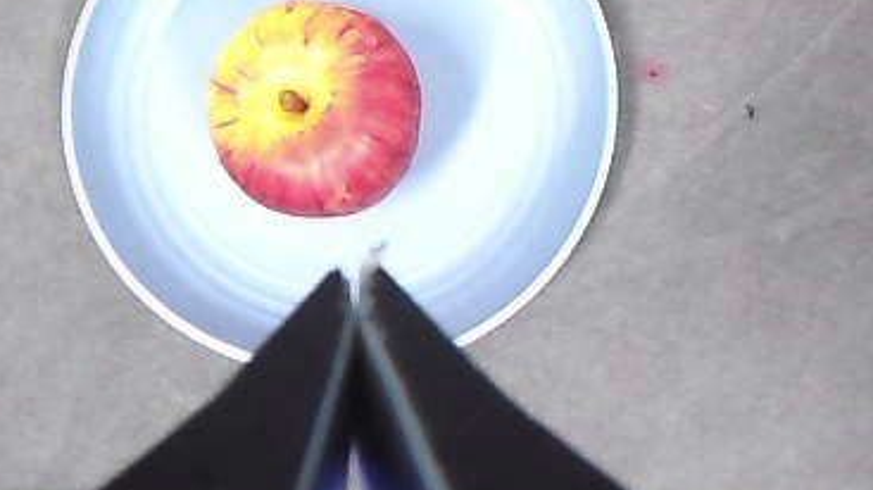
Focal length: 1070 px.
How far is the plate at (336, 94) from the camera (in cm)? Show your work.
Physical span ≈ 19.8 cm
Edges: (63, 115), (614, 74)
Apparent span = sqrt((614 - 63)^2 + (115 - 74)^2) = 553 px
Depth = focal length * physical span / apparent span = 1070 * 19.8 / 553 = 38.3 cm
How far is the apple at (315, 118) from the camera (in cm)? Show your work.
Physical span ≈ 7.0 cm
Edges: (315, 1), (315, 215)
Apparent span = 215 - 1 = 214 px
Depth = focal length * physical span / apparent span = 1070 * 7.0 / 214 = 35.0 cm
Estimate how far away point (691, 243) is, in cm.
39.1
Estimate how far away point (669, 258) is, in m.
0.390
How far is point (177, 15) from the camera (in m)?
0.416
